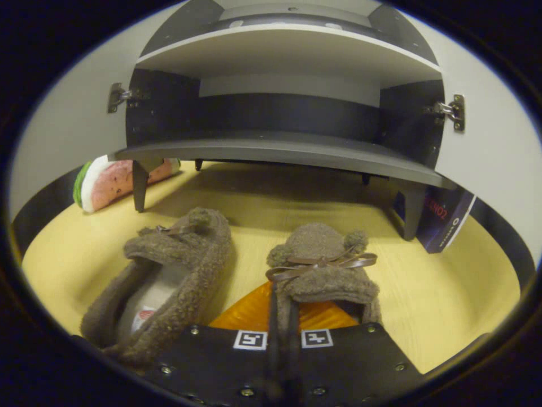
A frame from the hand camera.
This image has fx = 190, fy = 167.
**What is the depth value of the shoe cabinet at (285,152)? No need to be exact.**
around 7 inches

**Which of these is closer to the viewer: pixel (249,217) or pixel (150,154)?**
pixel (150,154)

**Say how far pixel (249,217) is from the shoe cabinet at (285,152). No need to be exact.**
around 5 inches

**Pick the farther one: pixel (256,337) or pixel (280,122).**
pixel (280,122)

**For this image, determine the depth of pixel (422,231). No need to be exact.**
around 8 inches

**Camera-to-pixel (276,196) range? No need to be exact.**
around 13 inches

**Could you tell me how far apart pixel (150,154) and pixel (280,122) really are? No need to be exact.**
around 12 inches

